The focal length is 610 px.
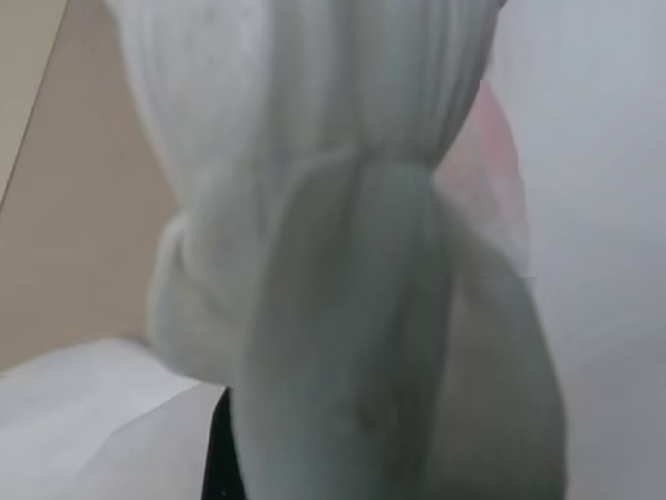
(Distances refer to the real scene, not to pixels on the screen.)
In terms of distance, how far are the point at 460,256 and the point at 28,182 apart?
0.995 feet

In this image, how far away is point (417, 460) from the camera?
2.56 inches

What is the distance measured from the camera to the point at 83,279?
26.4cm

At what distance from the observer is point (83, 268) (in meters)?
0.267

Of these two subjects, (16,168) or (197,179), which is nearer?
(197,179)

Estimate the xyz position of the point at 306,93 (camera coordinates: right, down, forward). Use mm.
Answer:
(-3, -17, 65)

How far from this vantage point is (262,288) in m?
0.065

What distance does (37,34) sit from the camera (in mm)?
389

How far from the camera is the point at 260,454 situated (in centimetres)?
6.4

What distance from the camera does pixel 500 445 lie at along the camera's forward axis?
0.068 m

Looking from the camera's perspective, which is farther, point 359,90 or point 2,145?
point 2,145

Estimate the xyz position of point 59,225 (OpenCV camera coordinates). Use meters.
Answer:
(-0.136, -0.012, 0.286)

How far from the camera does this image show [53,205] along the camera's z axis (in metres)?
0.295

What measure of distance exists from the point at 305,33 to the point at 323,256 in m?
0.024

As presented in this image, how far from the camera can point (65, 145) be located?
31.6 centimetres

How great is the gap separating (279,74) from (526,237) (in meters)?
0.164

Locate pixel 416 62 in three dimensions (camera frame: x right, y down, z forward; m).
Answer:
(0.009, -0.021, 0.069)

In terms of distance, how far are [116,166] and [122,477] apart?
16.6cm

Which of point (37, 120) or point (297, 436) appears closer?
point (297, 436)

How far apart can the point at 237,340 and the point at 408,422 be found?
2.1cm
